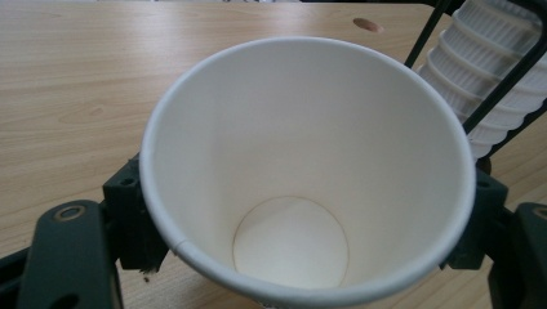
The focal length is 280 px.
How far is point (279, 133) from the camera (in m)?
0.11
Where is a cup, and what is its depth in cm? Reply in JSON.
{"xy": [303, 160], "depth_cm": 12.0}
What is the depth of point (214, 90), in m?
0.09
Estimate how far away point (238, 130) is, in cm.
10.1
